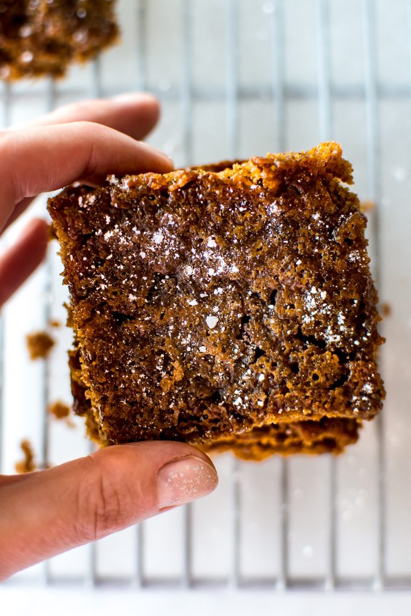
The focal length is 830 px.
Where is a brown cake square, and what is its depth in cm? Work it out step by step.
Location: (223, 305)
Edge pixels: (66, 273), (381, 340)
Span in the image = √((381 - 66)² + (340 - 273)²) = 322 px
Real span ≈ 7.0 cm
Depth = focal length · real span / span in the image = 830 · 7.0 / 322 = 18.0 cm
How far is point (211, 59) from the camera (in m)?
0.259
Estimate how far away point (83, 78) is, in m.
0.259
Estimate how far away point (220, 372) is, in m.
0.182
